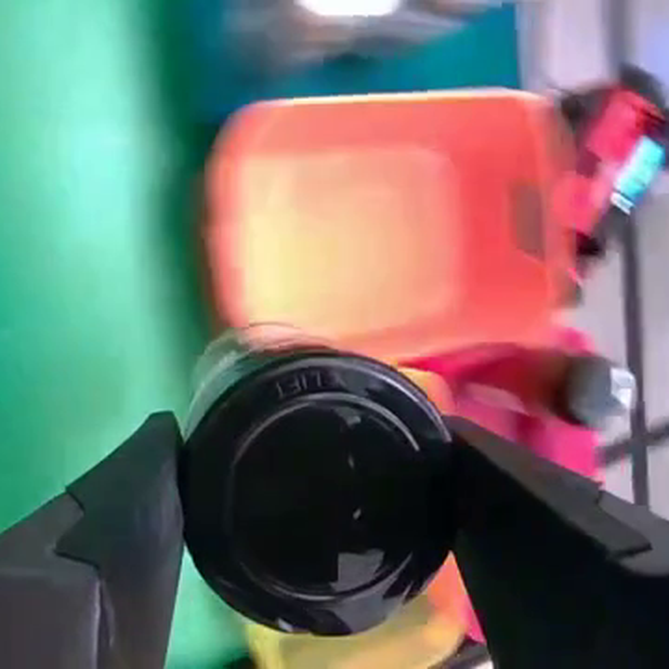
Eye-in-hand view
the dark round jar at pixel 318,500 width across: 4cm
the dark round jar at pixel 318,500 distance to camera: 9cm
the black cap at pixel 210,502 range from camera: 9cm
width of the black cap at pixel 210,502: 4cm
